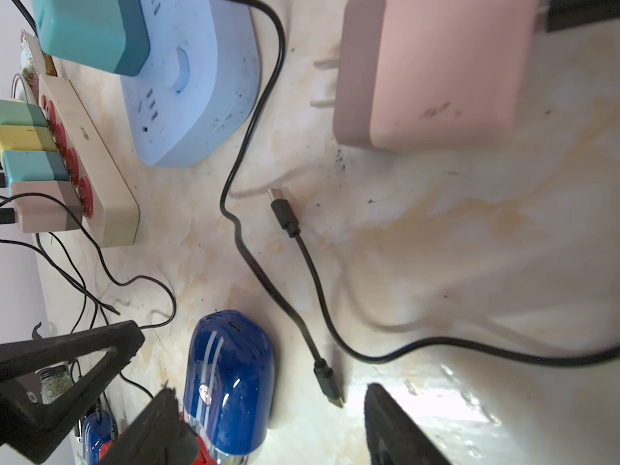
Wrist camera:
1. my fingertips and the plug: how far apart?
approx. 1.9 inches
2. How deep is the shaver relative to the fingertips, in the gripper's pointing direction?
approx. 1.5 inches
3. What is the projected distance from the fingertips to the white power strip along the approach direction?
approx. 8.3 inches
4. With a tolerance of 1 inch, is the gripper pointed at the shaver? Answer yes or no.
no
